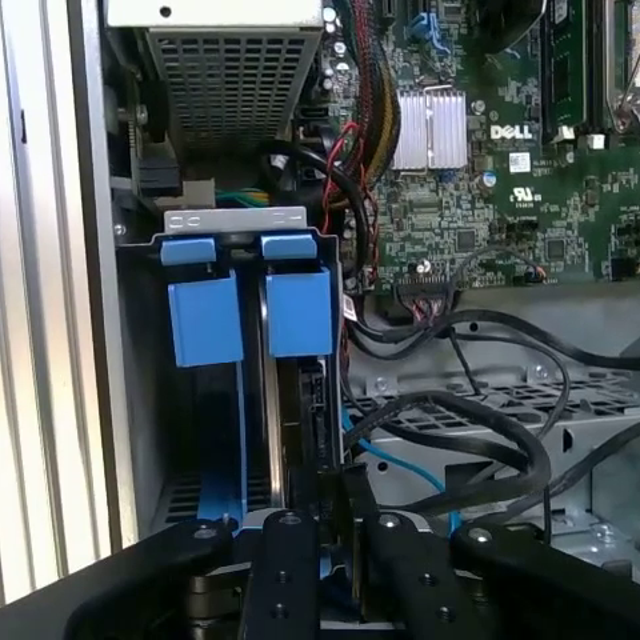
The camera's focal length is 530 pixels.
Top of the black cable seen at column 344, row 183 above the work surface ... 8.3 cm
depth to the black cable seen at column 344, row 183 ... 23.6 cm
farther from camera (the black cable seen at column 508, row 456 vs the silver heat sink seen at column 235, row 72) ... The black cable
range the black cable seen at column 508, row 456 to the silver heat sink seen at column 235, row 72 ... 17.8 cm
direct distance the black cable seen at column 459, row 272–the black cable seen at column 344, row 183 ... 11.4 cm
